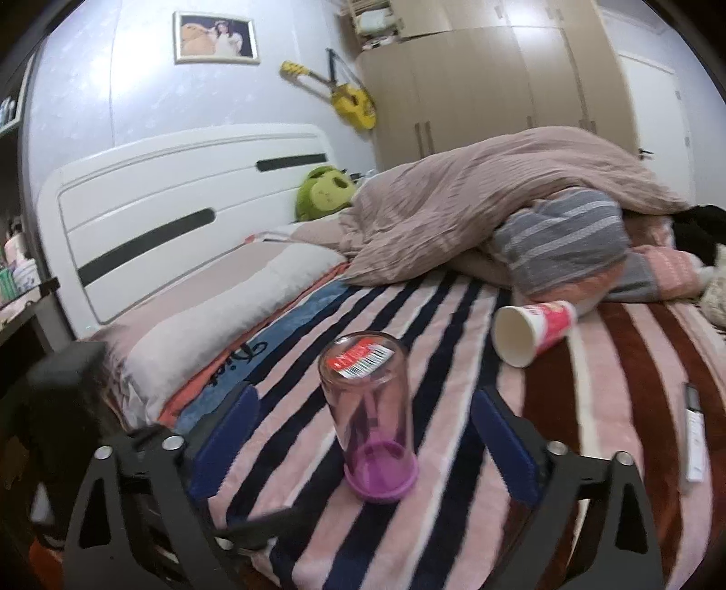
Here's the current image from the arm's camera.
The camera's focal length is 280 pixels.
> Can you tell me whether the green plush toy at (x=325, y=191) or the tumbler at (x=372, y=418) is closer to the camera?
The tumbler
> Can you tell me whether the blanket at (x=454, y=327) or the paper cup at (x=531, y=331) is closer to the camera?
The paper cup
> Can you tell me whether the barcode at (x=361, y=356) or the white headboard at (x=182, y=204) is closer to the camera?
The barcode
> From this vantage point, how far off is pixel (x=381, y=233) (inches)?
30.2 in
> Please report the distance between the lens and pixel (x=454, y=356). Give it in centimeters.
37.7 cm
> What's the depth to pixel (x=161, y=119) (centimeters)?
66.9 cm
